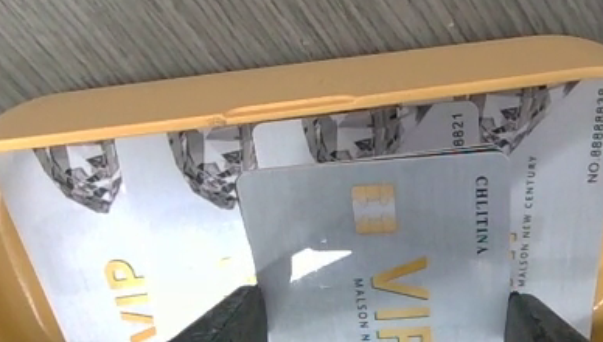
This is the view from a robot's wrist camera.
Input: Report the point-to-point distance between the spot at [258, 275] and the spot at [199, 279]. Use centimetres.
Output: 4.2 centimeters
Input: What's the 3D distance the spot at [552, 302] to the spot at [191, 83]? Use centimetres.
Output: 11.0 centimeters
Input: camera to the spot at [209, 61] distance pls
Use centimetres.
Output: 17.3 centimeters
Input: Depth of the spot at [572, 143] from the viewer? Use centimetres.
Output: 16.0 centimeters
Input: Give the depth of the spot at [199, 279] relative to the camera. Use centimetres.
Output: 17.8 centimeters
